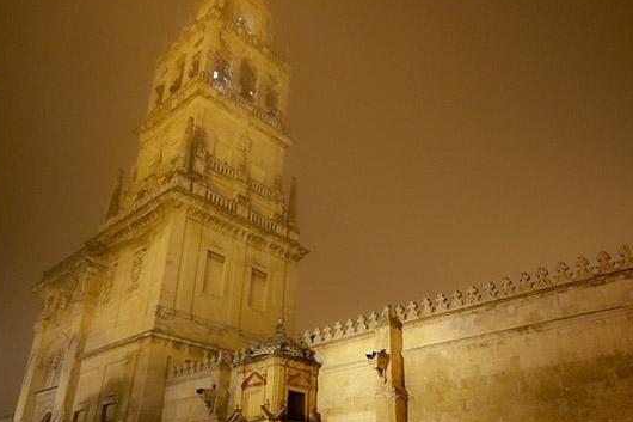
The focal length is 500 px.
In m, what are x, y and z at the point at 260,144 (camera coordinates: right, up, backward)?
(-3.34, 4.00, -31.73)

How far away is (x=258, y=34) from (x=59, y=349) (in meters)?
24.5

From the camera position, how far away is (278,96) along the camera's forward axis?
1381 inches

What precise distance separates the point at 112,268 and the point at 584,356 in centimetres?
2385

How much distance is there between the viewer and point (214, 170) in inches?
1111

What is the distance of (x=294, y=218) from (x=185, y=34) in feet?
49.0

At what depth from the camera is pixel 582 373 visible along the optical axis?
11.6 m

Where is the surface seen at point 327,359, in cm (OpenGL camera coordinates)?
(40, -514, -1693)

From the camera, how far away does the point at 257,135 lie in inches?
1251

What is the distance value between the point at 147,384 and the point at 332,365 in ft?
29.2

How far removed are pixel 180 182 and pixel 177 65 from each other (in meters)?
12.7

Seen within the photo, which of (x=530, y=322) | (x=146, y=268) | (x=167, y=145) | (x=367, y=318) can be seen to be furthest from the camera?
(x=167, y=145)

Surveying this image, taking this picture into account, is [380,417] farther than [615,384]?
Yes

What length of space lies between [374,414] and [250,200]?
54.9 feet

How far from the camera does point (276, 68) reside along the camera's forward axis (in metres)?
35.7

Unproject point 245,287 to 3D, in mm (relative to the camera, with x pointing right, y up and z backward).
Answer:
(-3628, -3986, -25881)

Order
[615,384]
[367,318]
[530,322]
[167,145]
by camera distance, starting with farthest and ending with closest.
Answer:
1. [167,145]
2. [367,318]
3. [530,322]
4. [615,384]

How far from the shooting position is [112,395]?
22.3m

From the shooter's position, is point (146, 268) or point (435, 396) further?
point (146, 268)

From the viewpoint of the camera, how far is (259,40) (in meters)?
35.8

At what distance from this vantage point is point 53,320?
1169 inches

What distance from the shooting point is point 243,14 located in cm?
3753

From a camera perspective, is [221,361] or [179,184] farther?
[179,184]
